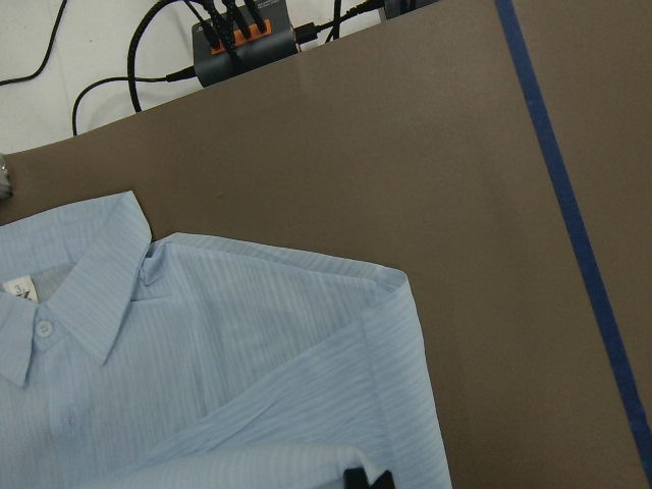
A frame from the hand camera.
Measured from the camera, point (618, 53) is eleven inches away.
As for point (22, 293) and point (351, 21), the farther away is point (351, 21).
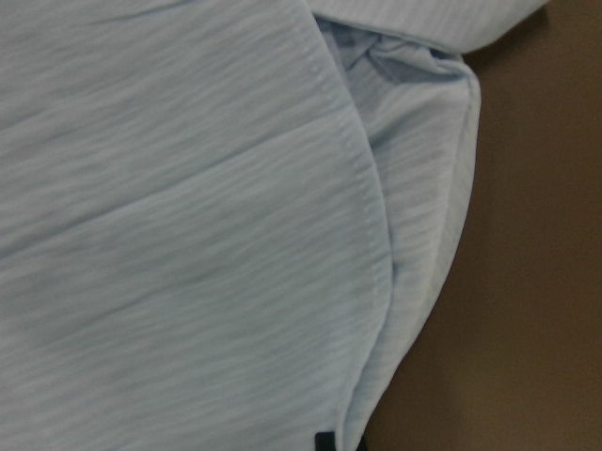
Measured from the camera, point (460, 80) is six inches away.
